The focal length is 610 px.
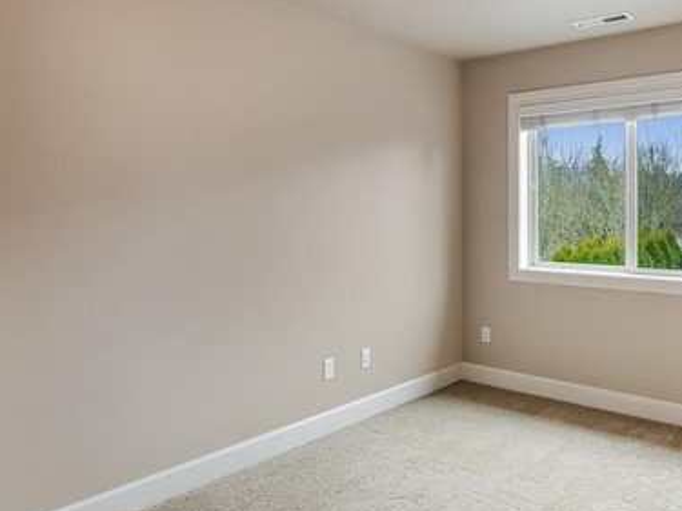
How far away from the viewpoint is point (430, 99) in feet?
14.4

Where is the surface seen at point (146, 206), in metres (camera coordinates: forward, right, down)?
(2.90, -0.88, -0.23)

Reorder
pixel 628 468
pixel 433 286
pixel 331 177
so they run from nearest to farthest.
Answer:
pixel 628 468, pixel 331 177, pixel 433 286

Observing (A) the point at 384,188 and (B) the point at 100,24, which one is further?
(A) the point at 384,188

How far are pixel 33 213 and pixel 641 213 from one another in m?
3.52

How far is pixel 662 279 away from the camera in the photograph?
3749 mm

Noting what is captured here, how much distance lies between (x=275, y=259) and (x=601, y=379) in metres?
2.36

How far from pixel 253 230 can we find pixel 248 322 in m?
0.49

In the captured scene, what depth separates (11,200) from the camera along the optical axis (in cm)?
251

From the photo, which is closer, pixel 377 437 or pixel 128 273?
pixel 128 273

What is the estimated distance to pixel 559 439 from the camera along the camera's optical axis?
11.7 feet

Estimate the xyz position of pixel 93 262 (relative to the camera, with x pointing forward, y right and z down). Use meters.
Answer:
(2.75, -1.05, 0.02)

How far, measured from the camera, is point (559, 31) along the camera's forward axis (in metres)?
3.78

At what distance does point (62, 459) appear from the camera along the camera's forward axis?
270cm

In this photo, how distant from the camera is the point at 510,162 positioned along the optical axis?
4.43 metres

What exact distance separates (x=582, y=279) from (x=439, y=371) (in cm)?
127

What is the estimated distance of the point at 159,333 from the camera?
2970mm

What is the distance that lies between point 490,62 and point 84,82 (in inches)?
117

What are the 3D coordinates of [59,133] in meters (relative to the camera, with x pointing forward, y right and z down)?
(2.61, -1.14, -0.51)

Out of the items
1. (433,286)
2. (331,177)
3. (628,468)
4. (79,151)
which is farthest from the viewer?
(433,286)

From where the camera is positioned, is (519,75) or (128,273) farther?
(519,75)

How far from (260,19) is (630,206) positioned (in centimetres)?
267

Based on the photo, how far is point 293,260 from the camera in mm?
3539
